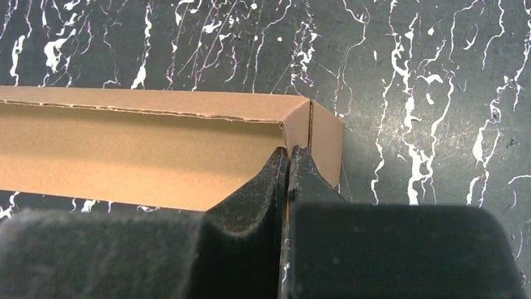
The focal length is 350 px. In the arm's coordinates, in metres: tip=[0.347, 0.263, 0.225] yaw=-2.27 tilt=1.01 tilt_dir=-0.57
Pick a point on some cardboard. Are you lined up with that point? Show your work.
Cardboard: pixel (139, 147)
Spot straight below the gripper: (341, 156)
Gap right in the image: about -0.090 m
Gap up in the image: about 0.006 m
Image right, in the arm's axes = (cos(yaw), sin(yaw)) = (cos(-2.27), sin(-2.27)) = (-0.644, -0.765)
Image up, in the arm's axes = (-sin(yaw), cos(yaw)) = (0.765, -0.644)
Move = gap right * image right + gap up * image up = -0.090 * (-0.644, -0.765) + 0.006 * (0.765, -0.644) = (0.063, 0.065) m
Target = tip + move = (0.347, 0.263) + (0.063, 0.065) = (0.410, 0.328) m
Distance to move = sqrt(0.063^2 + 0.065^2) = 0.091 m
Lined up (within 0.02 m)? 0.091 >= 0.02, so no
